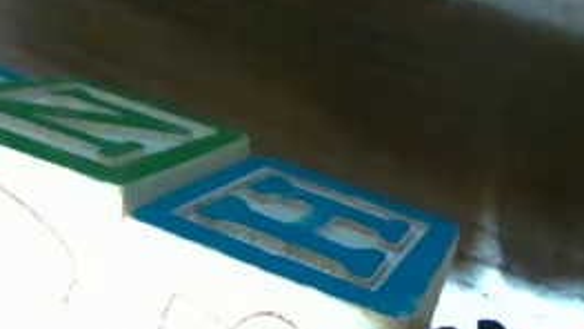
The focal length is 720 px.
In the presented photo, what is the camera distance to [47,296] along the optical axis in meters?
0.082

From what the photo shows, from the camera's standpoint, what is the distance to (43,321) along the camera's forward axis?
0.083 m

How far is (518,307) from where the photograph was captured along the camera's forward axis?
104mm

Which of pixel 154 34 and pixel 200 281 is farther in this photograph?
pixel 154 34

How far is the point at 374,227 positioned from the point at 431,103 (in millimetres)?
25

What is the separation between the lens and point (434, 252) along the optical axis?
81mm

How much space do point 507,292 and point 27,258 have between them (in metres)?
0.063

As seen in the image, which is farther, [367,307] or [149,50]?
[149,50]

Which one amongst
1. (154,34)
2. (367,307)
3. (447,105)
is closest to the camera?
(367,307)

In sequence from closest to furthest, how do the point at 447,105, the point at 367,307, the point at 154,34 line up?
the point at 367,307 < the point at 447,105 < the point at 154,34

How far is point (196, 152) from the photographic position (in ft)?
0.301

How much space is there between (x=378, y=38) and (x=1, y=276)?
54mm

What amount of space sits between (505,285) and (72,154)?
2.41 inches

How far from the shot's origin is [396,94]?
0.104 m

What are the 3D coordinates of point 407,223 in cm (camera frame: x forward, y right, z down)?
(8.8, 1.4, 0.7)

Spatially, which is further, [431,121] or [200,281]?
[431,121]

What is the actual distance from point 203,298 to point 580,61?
54 mm

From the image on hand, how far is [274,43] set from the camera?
0.111 m

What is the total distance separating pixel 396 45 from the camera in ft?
0.332

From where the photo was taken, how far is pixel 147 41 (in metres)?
0.123

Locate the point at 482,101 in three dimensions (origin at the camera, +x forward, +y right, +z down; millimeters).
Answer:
(97, 26, -9)

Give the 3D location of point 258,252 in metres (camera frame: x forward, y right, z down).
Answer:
(0.074, -0.003, 0.009)
